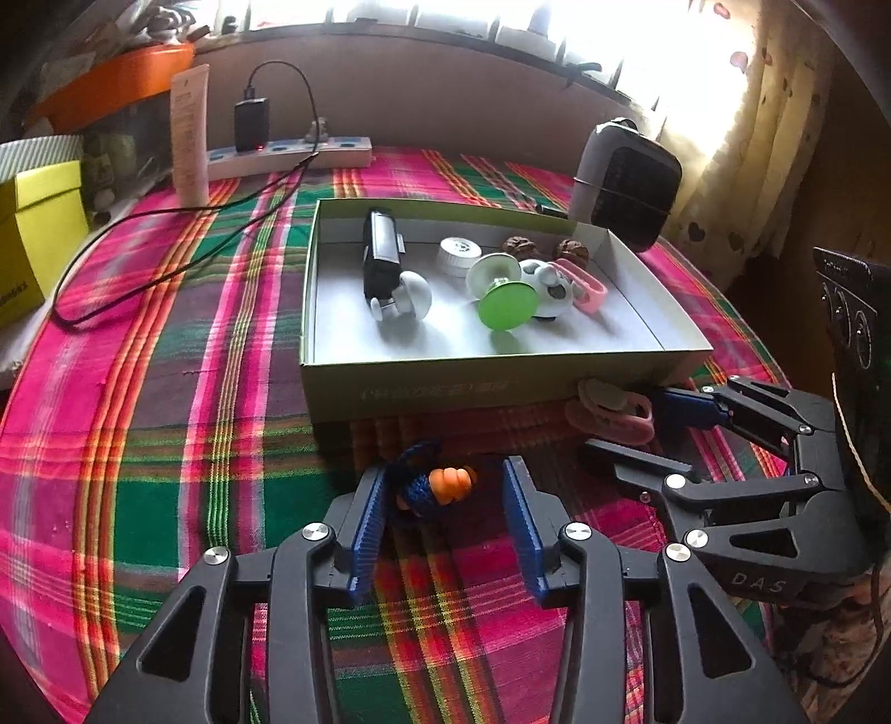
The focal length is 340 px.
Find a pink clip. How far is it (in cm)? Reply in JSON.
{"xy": [587, 287], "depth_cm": 21.3}
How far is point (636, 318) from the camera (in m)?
0.24
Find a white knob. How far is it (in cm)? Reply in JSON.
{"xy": [415, 296], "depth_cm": 16.4}
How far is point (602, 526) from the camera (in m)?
0.13
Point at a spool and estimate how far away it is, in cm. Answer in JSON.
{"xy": [501, 296], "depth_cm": 16.9}
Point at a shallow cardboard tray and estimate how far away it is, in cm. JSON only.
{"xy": [434, 385], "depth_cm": 12.9}
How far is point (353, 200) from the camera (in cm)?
19.4
